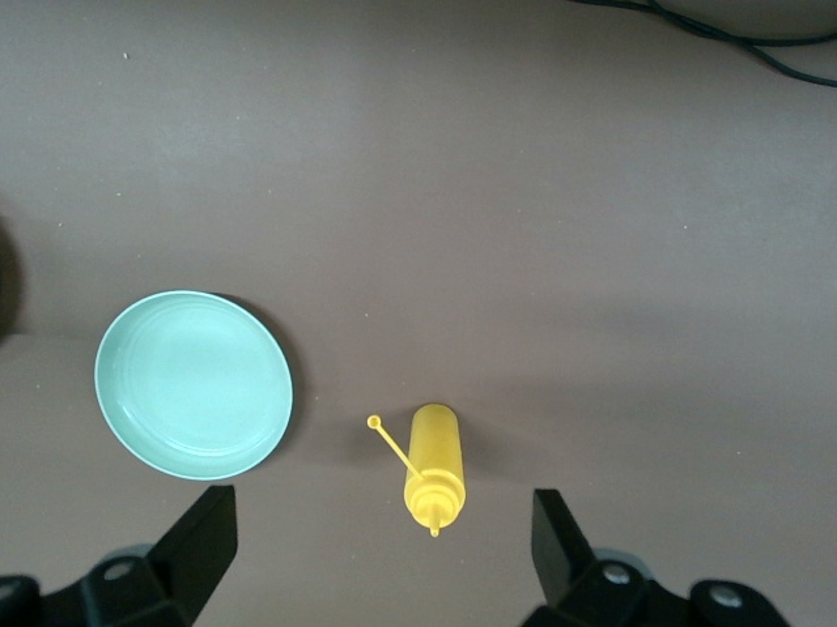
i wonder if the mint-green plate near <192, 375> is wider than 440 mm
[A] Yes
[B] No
B
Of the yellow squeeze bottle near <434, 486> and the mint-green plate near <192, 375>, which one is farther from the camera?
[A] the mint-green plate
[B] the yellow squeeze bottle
A
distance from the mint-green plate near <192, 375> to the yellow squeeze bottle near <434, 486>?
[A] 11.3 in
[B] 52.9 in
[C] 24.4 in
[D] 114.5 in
A
